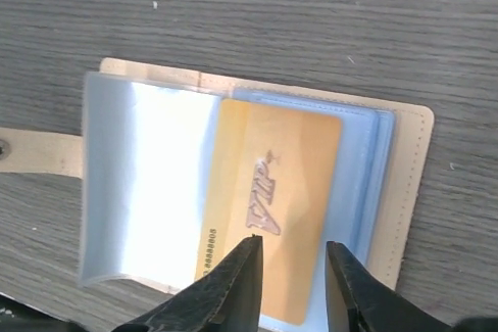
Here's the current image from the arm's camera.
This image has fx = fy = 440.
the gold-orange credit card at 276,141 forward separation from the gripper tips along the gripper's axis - 50 millimetres.
